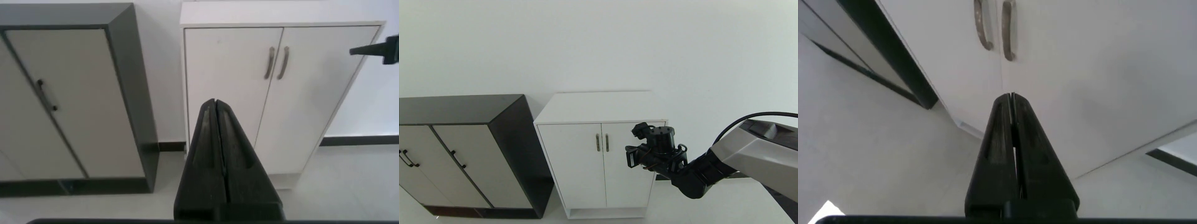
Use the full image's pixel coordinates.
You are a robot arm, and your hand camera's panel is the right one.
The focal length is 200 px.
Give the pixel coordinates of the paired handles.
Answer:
(1007,31)

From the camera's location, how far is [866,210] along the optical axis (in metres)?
0.87

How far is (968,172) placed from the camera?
87.3 centimetres

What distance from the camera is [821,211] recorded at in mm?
899

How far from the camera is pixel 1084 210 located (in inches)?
29.63
